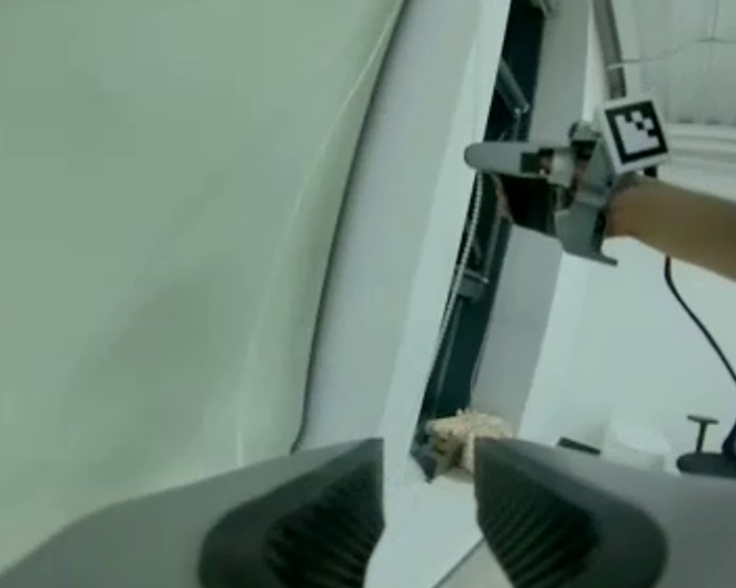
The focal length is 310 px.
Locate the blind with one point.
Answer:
[93, 134]

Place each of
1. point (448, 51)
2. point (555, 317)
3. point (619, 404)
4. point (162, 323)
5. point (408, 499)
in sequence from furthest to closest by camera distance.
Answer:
point (619, 404) > point (555, 317) > point (408, 499) > point (448, 51) > point (162, 323)

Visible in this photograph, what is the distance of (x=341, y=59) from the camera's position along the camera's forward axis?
0.431 metres

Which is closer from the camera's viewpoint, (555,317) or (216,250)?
(216,250)

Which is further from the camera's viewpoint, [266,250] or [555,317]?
[555,317]

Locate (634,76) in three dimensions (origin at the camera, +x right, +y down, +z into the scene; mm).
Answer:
(1594, -1363, 1265)

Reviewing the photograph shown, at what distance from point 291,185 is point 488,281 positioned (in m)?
0.927

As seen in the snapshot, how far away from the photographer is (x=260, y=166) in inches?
15.51

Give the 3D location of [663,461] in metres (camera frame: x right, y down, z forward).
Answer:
(1.497, 0.903, 1.089)

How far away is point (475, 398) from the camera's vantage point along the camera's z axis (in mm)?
1158

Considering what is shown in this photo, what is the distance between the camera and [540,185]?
283 millimetres

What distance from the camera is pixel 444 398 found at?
4.031 ft

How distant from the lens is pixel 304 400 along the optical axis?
1.819 feet

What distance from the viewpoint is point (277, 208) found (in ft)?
1.410

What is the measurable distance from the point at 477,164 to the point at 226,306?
34.9 cm

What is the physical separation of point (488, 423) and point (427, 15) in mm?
1154

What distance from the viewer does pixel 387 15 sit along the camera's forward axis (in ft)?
1.517

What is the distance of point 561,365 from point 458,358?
2.031 feet
